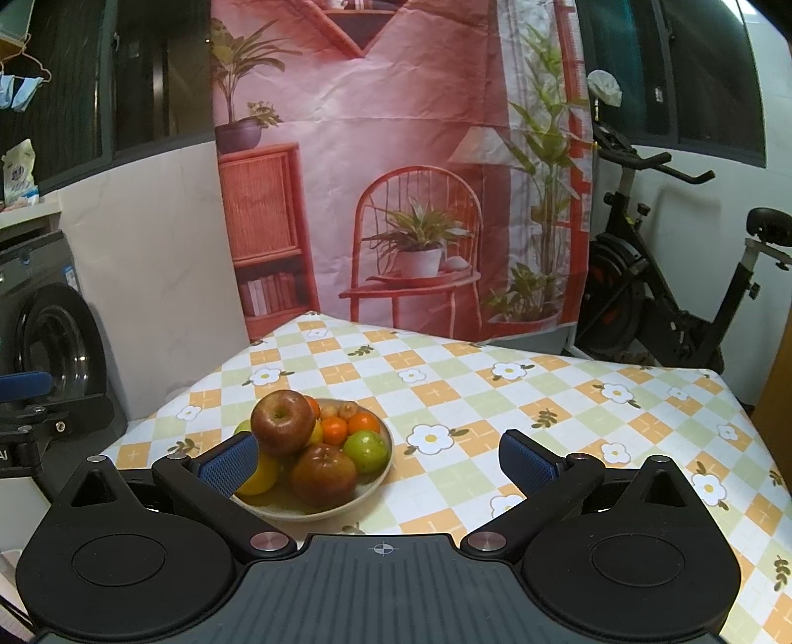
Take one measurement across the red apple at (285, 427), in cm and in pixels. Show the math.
True size ≈ 5.9 cm
Edges: (267, 395), (299, 450)
Size in pixels = √((299 - 267)² + (450 - 395)²) = 64 px
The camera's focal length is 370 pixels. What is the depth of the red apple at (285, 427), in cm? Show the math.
Distance = focal length · true size / size in pixels = 370 · 5.9 / 64 = 34.1 cm
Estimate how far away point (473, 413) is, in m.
0.467
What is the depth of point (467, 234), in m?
1.066
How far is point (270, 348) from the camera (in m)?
0.672
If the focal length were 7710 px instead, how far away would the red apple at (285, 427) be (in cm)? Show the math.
Distance = focal length · true size / size in pixels = 7710 · 5.9 / 64 = 710.8 cm
